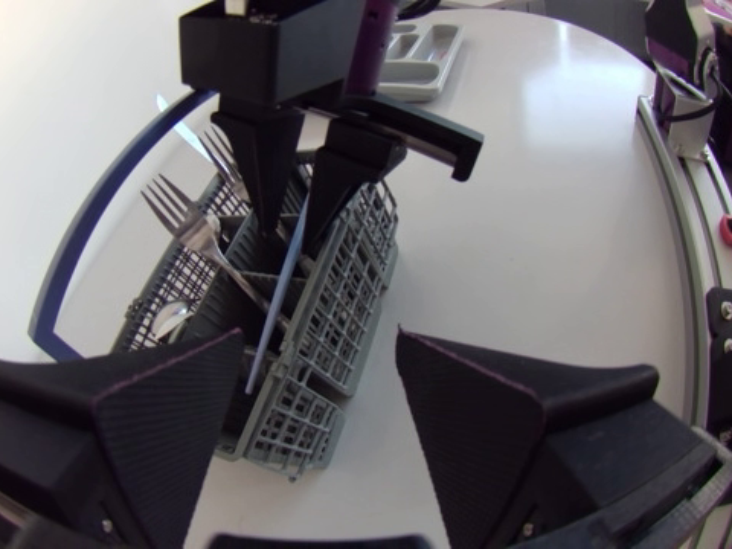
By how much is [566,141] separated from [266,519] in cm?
48.3

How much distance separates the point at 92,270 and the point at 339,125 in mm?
639

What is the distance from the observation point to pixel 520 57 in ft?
1.522

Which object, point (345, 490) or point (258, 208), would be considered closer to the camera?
point (258, 208)

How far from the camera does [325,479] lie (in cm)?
23.0

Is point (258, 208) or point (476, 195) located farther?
point (476, 195)

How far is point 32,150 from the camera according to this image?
1.241ft

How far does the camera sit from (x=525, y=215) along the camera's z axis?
0.305 m

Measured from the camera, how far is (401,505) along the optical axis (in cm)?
20.5

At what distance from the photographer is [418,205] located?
35.3 centimetres

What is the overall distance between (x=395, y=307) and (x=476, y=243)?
9.5 centimetres

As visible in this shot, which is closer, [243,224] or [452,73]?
[243,224]

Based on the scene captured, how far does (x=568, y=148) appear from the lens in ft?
1.087

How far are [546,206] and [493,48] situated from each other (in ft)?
1.322

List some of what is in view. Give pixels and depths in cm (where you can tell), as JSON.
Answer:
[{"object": "organizer", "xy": [424, 54]}, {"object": "upright blue stick", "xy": [273, 307], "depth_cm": 18.0}]

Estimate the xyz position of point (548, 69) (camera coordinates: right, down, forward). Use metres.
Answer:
(0.305, -0.313, 0.424)

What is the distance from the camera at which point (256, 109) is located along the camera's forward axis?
0.149 metres

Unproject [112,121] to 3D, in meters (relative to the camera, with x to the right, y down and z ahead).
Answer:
(-0.521, -0.316, 0.524)
